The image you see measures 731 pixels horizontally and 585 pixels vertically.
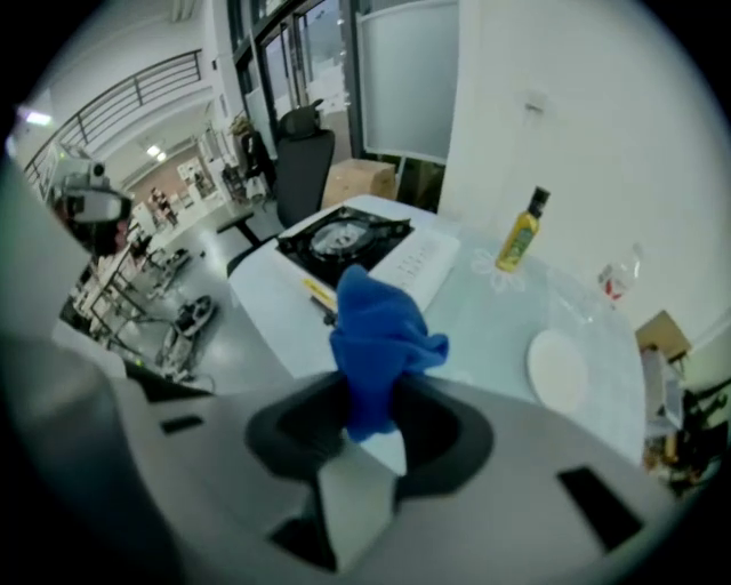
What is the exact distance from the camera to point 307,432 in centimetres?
6.3

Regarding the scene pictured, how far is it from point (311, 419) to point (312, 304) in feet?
0.951

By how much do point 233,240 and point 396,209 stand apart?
257.3cm

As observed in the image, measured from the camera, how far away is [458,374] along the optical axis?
0.236m

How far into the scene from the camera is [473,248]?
420 mm

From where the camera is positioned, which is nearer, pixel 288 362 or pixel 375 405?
pixel 375 405

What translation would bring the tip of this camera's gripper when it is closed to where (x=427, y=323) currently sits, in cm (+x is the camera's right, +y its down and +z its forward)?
(11.1, 1.2, 19.0)

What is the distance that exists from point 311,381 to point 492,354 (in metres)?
0.300

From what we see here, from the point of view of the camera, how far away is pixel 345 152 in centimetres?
157.6

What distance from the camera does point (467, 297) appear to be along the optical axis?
324mm

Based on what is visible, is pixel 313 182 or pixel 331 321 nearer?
pixel 331 321

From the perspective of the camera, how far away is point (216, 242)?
207.5 centimetres

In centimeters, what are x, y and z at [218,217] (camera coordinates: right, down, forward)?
(-318.2, -148.3, 274.4)

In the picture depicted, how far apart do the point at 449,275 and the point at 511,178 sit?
0.814m

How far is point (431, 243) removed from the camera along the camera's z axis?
11.89 inches

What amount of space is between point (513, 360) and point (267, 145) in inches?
145.53

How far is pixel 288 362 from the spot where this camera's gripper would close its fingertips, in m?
0.224

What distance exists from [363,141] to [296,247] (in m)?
1.651

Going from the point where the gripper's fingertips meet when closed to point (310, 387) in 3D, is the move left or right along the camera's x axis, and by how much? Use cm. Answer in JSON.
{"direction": "left", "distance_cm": 2.3}

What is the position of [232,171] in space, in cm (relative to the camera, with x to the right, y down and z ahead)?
(-278.7, -235.6, 249.7)

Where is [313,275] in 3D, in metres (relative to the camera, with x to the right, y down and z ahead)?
(-0.094, -0.020, 0.276)

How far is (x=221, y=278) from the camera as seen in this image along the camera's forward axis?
1.555 metres

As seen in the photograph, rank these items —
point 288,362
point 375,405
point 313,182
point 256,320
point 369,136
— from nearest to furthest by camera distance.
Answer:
point 375,405, point 288,362, point 256,320, point 313,182, point 369,136

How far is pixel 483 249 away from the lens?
16.41 inches

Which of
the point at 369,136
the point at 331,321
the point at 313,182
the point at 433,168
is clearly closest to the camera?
the point at 331,321

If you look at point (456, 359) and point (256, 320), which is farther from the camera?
point (256, 320)

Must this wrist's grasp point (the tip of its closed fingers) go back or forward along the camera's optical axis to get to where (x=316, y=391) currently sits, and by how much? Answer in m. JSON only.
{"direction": "back", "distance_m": 0.034}
